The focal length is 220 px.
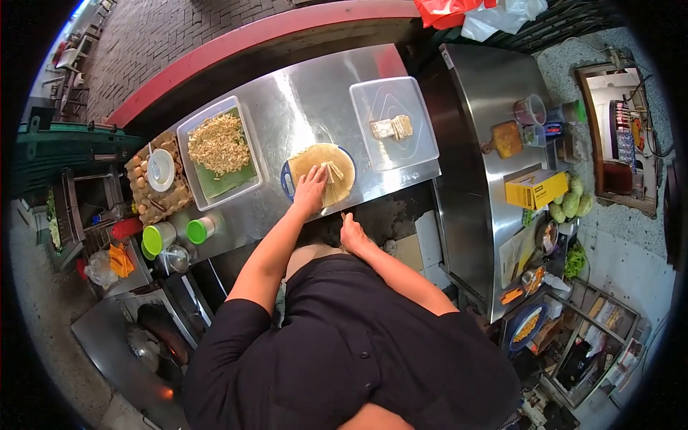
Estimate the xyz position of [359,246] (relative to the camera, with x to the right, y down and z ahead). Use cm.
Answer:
(4.0, 9.3, 63.3)

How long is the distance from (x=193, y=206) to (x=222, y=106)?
419 millimetres

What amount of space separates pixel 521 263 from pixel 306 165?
3.956 ft

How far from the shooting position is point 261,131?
0.717 m

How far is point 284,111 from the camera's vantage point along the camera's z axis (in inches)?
27.96

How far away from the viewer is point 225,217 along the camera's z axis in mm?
775

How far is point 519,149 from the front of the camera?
0.785 metres

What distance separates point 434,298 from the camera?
41.0 centimetres

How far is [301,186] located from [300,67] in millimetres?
466

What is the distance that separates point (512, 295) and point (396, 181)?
994 mm

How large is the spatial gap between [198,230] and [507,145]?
1318 mm

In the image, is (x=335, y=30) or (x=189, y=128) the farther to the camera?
(x=335, y=30)

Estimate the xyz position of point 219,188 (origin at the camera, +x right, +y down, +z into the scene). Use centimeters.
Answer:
(-47.6, -9.9, 72.7)

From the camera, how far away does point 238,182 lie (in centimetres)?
74.1

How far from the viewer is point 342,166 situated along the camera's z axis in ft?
2.494

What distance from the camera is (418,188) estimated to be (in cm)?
157.1

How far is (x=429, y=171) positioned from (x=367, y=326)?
0.693m

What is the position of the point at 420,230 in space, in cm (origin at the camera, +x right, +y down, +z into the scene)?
(58.7, 12.8, 168.1)

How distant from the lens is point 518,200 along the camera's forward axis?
2.480 ft
